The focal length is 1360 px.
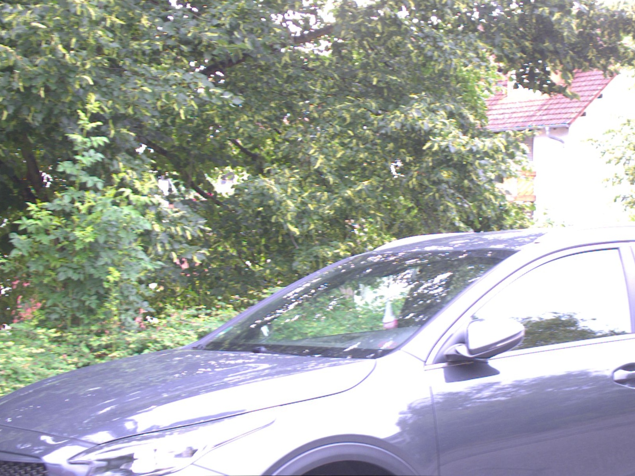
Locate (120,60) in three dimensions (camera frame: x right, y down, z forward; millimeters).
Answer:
(-1137, -1017, 7836)

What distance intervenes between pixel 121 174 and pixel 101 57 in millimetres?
754

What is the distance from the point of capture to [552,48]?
10.4 m

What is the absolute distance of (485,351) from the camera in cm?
467

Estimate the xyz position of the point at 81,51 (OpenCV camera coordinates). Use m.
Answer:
(-1.34, -1.06, 7.73)

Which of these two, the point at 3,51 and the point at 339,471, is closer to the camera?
the point at 339,471

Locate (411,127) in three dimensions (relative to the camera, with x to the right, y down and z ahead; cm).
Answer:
(65, -77, 944)

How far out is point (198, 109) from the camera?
850cm

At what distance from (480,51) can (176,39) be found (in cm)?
222

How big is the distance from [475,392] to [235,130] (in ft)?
17.6

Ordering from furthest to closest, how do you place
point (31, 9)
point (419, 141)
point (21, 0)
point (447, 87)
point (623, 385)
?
point (447, 87), point (419, 141), point (31, 9), point (21, 0), point (623, 385)

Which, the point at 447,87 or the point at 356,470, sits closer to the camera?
the point at 356,470

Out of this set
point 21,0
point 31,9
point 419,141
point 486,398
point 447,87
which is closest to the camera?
point 486,398

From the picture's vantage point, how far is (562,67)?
10504 mm

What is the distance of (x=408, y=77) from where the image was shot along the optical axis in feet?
34.1

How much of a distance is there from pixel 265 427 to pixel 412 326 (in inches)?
82.5

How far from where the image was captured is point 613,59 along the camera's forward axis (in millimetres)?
10640

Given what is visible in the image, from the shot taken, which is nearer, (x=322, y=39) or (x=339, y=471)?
(x=339, y=471)

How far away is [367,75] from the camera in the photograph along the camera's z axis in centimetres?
992

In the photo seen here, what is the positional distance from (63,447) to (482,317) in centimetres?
153

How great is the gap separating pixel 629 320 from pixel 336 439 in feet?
5.08

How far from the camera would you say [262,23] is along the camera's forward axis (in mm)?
9485

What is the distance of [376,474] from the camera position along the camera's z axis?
436 centimetres
